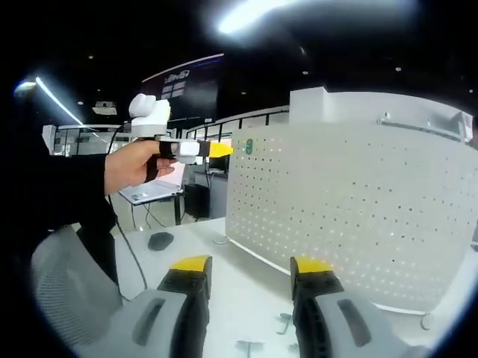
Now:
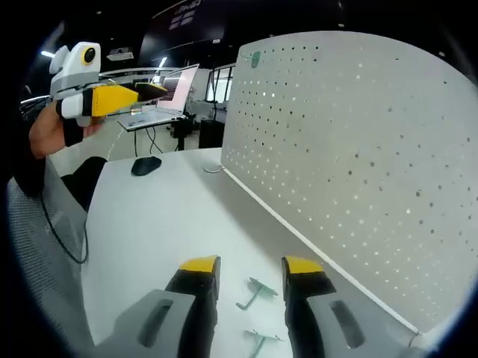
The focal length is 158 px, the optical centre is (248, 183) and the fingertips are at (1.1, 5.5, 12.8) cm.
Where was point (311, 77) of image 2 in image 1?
[291, 160]
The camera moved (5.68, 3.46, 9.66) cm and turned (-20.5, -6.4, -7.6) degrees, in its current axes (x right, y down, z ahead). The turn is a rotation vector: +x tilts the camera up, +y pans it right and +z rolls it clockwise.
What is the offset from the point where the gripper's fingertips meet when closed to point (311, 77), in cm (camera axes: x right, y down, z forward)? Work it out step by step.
In image 1: (291, 160)
Lens distortion: too large to triangulate
Depth ≈ 19.4 cm
Right of the camera ≈ 9.9 cm
Down from the camera ≈ -16.6 cm
From the fingertips = (right, down, depth) − fingertips = (9.9, -16.6, 19.4) − (1.1, 5.5, 12.8) = (8.8, -22.1, 6.6) cm
Between the fingers? no
